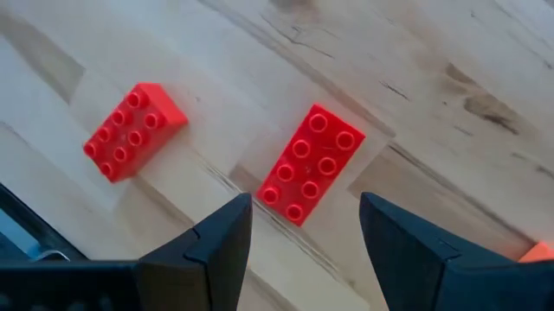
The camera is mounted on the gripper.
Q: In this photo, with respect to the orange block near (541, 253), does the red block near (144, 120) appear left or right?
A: left
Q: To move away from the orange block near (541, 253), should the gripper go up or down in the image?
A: up
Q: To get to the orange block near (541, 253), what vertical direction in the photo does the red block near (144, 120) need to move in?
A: down
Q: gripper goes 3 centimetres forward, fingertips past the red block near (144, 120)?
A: no
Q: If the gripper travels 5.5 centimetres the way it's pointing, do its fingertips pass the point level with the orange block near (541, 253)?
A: yes
